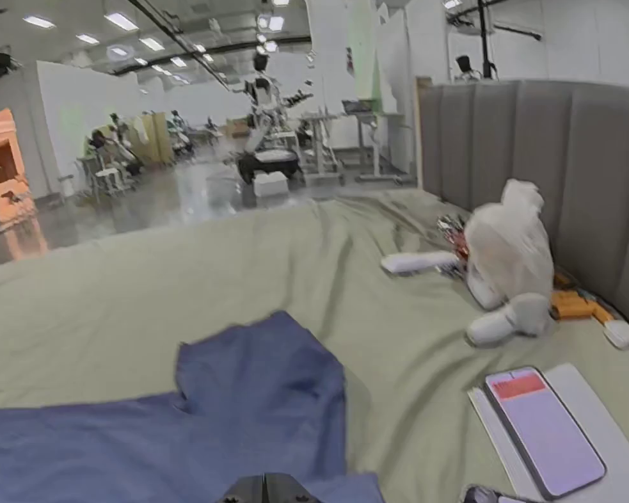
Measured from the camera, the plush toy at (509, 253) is 48.1 centimetres away.
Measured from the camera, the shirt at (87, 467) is 26.9 centimetres away.
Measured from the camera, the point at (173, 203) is 397.2 centimetres away.
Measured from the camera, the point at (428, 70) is 276.6 centimetres away.
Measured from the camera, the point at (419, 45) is 284.8 centimetres away.
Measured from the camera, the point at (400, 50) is 334.0 centimetres away.
